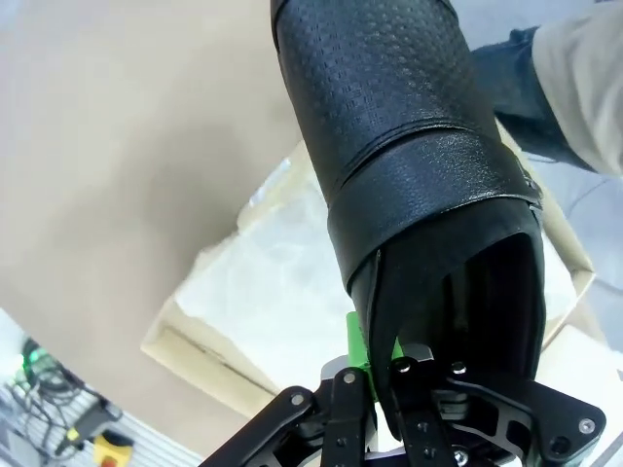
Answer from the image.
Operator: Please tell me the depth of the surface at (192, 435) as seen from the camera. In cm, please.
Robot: 45.3 cm
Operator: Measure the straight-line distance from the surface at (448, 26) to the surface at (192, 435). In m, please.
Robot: 0.552 m
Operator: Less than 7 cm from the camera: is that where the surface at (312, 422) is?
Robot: no
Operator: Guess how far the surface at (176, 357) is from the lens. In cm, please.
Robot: 38.9 cm
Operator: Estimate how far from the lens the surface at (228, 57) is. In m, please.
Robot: 0.314 m
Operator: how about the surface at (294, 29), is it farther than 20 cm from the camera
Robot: no
